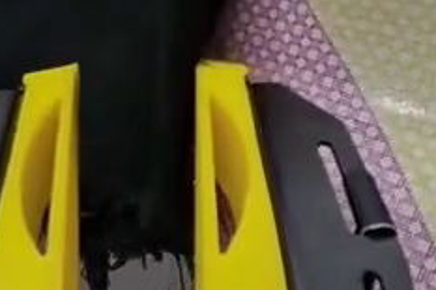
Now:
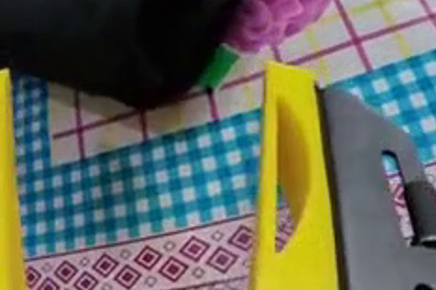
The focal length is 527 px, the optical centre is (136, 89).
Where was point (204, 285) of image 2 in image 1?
out of view
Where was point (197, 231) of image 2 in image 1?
out of view
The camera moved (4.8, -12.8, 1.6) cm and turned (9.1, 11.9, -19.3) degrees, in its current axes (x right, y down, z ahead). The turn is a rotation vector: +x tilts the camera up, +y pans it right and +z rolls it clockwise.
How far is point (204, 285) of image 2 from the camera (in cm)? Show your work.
In image 1: out of view, so can't triangulate
Depth ≈ 18.0 cm
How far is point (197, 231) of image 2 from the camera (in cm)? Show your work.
In image 1: out of view, so can't triangulate
Depth ≈ 19.1 cm
